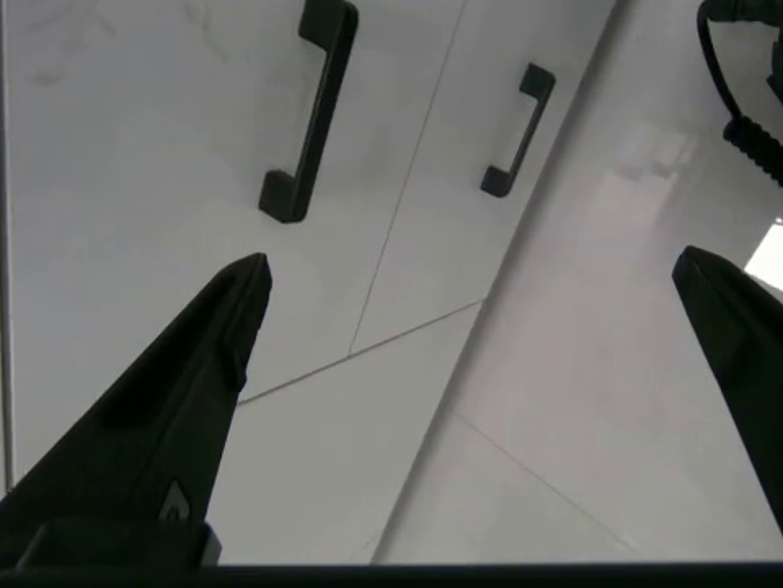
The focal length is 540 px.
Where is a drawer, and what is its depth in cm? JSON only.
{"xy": [163, 87], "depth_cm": 19.6}
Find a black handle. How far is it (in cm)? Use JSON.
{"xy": [279, 193], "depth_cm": 25.4}
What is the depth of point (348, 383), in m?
0.39
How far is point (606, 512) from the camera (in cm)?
65.8
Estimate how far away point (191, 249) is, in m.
0.24
